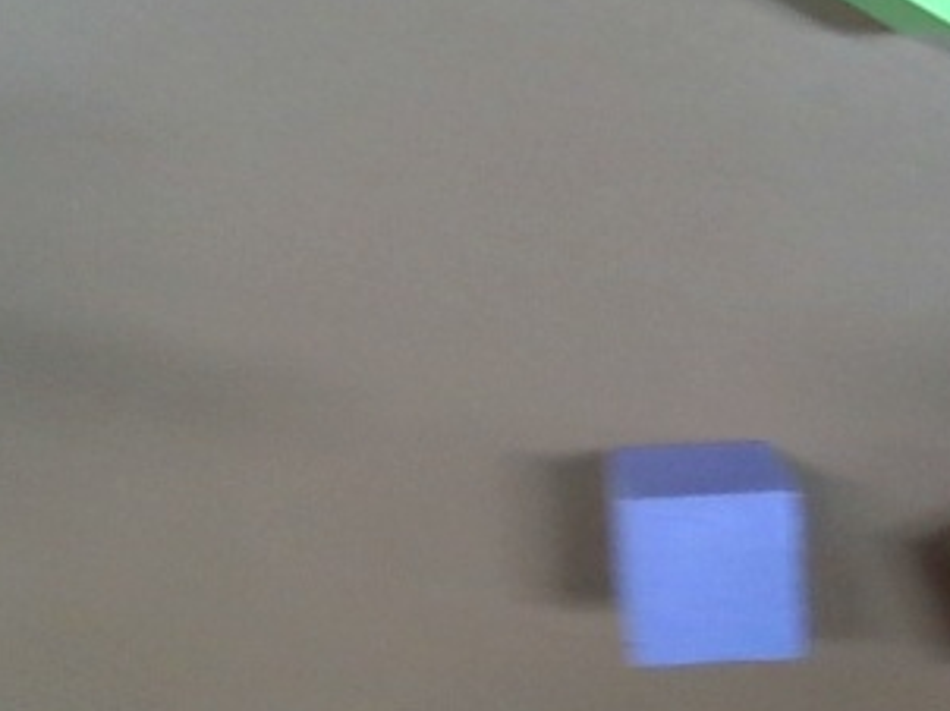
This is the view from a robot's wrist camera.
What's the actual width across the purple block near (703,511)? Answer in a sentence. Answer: I'd estimate 2.5 inches.
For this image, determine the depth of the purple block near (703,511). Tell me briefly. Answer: 16.2 inches.
